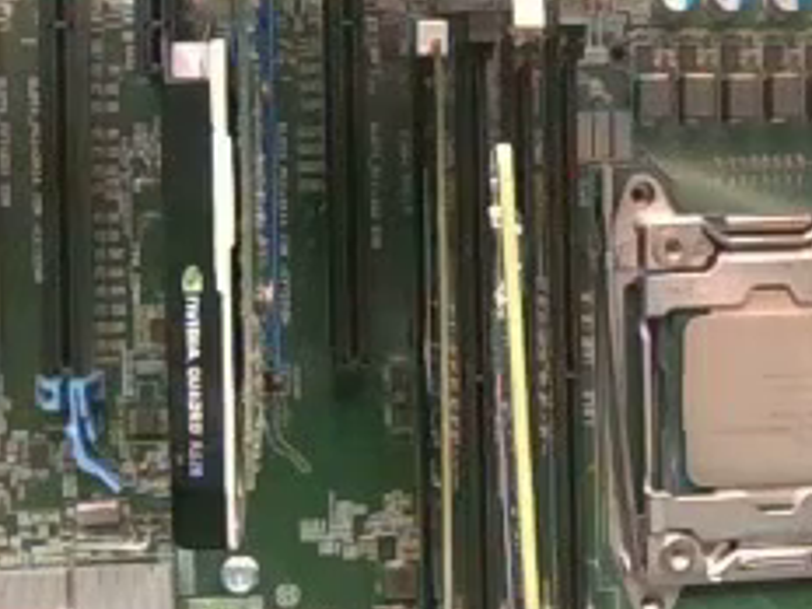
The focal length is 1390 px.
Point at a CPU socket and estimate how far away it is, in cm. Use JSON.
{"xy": [771, 456], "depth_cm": 31.5}
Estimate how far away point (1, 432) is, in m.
0.302
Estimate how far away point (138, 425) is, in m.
0.305
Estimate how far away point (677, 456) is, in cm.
31.5
